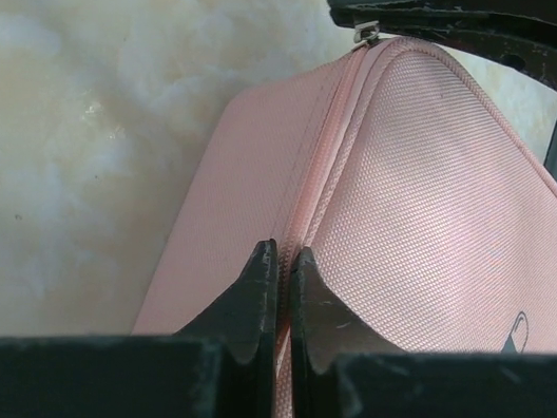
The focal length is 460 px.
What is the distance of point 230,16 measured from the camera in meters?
0.240

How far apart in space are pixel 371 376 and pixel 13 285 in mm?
178

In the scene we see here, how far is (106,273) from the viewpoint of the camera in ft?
0.641

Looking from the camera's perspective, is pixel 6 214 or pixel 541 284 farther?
pixel 541 284

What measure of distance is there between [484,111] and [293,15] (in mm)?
130

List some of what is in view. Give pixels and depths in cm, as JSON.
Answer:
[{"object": "kit", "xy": [450, 178], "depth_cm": 18.5}]

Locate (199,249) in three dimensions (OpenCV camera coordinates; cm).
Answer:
(-3.1, 1.6, 18.1)

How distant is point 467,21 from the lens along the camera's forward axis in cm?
16.6

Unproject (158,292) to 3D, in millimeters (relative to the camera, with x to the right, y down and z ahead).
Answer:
(-50, 35, 192)

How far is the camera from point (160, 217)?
212mm

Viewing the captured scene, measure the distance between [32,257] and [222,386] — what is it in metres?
0.170

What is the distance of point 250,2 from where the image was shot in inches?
9.82

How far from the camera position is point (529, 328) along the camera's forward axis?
223 mm

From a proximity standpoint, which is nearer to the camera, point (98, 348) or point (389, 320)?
point (98, 348)

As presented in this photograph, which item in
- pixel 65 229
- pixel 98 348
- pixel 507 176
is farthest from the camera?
pixel 507 176

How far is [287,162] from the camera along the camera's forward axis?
0.164m

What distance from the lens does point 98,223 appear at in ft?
0.637

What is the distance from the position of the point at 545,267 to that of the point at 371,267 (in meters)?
0.133
